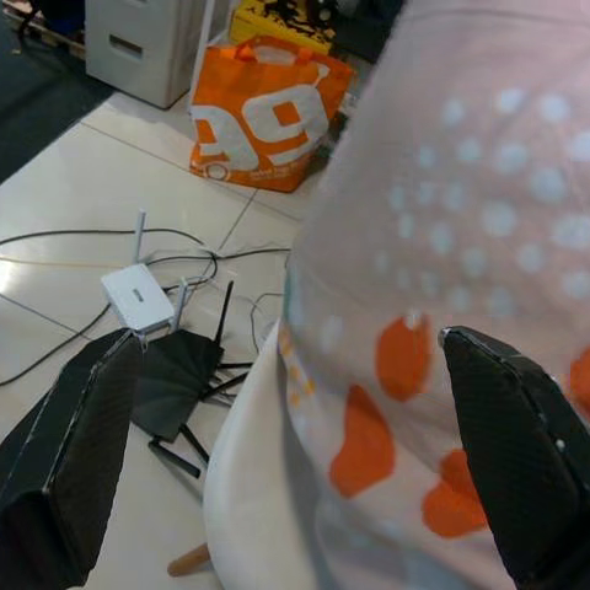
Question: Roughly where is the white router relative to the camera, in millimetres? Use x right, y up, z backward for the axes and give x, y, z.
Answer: -251, 4, -1012

